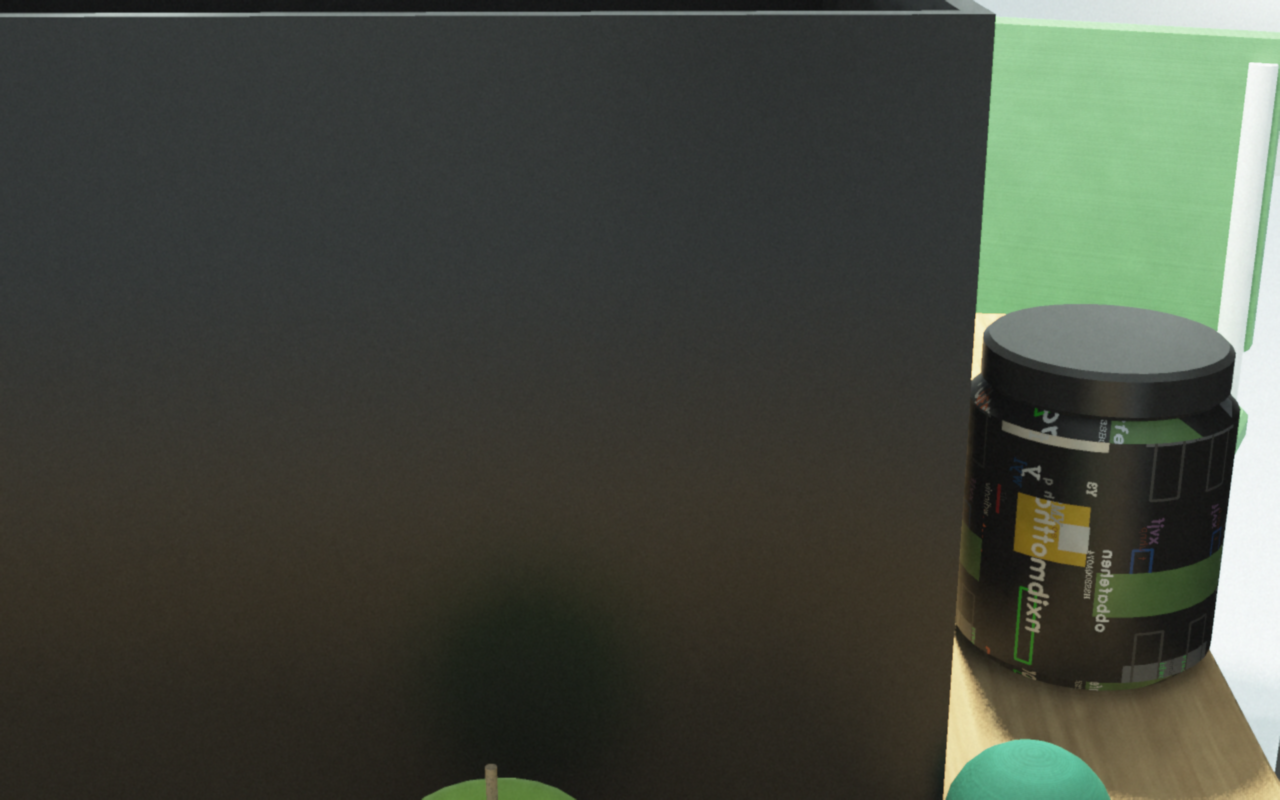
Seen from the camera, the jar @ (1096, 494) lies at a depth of 0.496 meters.
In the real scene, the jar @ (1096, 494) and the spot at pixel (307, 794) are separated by 0.243 meters, point to point.
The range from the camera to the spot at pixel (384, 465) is 0.393 meters.
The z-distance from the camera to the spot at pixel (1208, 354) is 0.504 meters.
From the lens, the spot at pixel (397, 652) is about 0.410 meters away.
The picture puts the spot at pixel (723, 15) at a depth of 0.358 meters.
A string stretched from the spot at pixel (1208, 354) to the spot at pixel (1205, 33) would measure 1.297 meters.
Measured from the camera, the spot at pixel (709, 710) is 0.415 meters away.
